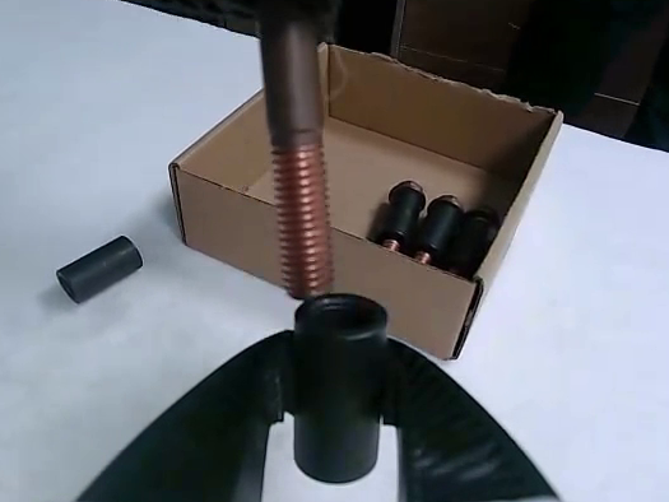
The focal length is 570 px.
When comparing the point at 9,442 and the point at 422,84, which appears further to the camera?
the point at 422,84

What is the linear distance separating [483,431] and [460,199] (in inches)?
10.02

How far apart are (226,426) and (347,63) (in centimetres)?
30.9

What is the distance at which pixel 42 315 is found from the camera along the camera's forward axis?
0.262 meters

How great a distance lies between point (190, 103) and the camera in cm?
40.1

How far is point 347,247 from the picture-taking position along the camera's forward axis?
249 mm

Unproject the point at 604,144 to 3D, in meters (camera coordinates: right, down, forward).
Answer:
(0.190, -0.075, 0.400)

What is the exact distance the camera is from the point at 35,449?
213 millimetres

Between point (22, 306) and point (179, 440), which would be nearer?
point (179, 440)

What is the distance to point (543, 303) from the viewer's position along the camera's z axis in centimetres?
28.6

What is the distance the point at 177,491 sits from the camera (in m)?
0.084

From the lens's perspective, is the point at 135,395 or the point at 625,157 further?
the point at 625,157

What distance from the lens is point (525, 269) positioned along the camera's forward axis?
11.95 inches

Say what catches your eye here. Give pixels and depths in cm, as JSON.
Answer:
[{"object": "loose black sleeve", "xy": [100, 268], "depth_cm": 27.1}, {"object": "box", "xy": [377, 284], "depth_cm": 25.4}]

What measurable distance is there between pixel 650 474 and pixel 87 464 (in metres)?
0.215

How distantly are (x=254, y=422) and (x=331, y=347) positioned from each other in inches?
0.89

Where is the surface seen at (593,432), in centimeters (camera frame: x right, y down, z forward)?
(10.7, 7.5, 23.3)

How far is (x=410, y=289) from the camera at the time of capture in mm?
247
